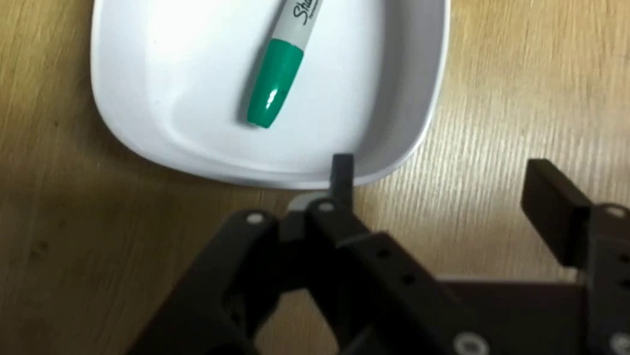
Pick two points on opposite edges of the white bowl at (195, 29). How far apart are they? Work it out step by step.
Real size ~ 17.7 cm
Opposite edges: (90, 54), (445, 54)
Size in pixels = 445 - 90 = 355 px
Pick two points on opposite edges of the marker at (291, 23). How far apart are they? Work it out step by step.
Real size ~ 2.3 cm
Opposite edges: (277, 18), (311, 31)
Size in pixels = sqrt((311 - 277)**2 + (31 - 18)**2) = 36 px
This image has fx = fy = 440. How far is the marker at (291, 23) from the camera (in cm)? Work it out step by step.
Depth = focal length * real size / size in pixels = 440 * 2.3 / 36 = 28.1 cm
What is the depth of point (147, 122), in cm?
25.4
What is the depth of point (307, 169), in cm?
28.2
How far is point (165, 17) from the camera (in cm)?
27.4
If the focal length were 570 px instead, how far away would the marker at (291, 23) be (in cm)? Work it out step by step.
Depth = focal length * real size / size in pixels = 570 * 2.3 / 36 = 36.4 cm
